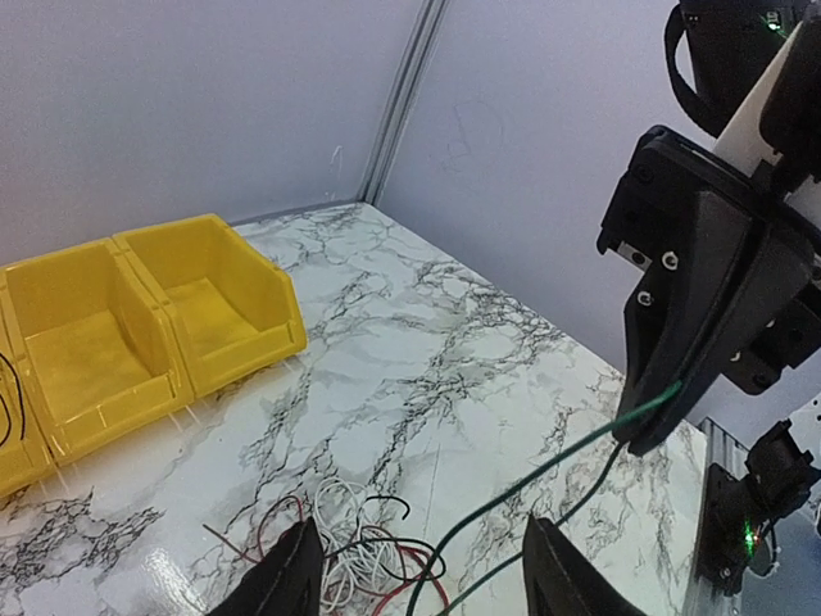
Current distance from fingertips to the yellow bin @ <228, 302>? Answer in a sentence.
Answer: The yellow bin @ <228, 302> sits 0.401 m from the gripper's fingertips.
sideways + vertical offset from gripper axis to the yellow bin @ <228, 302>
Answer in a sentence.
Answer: In gripper coordinates, pointing the fingers straight at the yellow bin @ <228, 302> calls for a shift of 0.204 m to the left and 0.079 m down.
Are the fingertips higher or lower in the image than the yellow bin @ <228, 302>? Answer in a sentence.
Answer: The fingertips are lower in the image.
